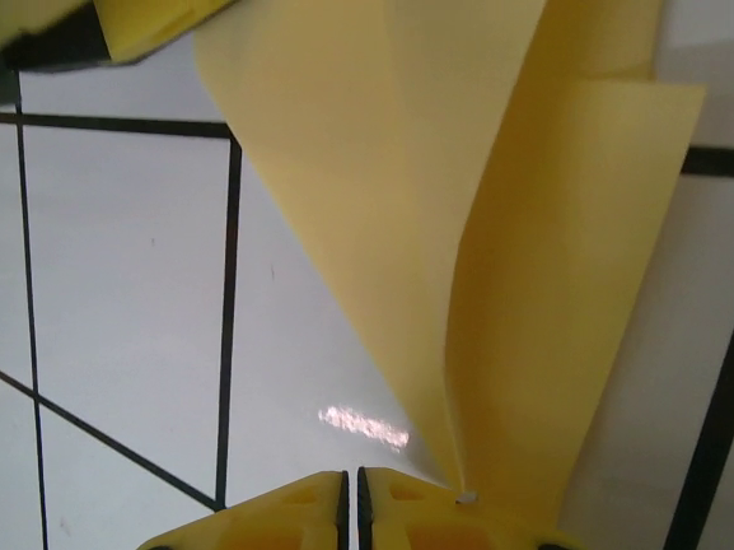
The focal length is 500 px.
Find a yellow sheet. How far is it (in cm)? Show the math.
Pixel: (477, 139)
Opposite edges: (336, 297), (680, 87)
Size in the image = sqrt((680 - 336)^2 + (297 - 87)^2) = 403 px
Actual size: about 6.7 cm
Distance = focal length * actual size / size in the image = 500 * 6.7 / 403 = 8.3 cm
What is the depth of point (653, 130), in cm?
7.1
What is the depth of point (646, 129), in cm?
7.1
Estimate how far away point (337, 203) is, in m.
0.102
